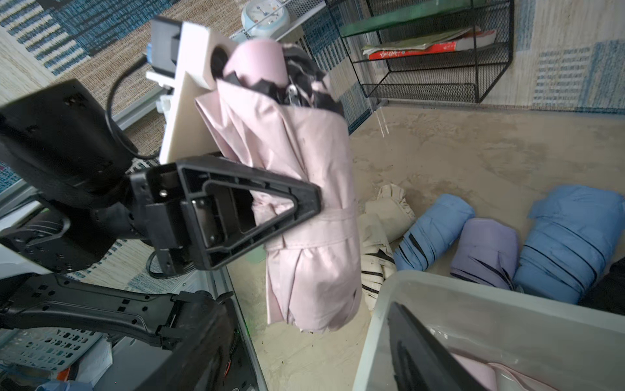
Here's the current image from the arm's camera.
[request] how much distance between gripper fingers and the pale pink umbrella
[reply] 0.080 m
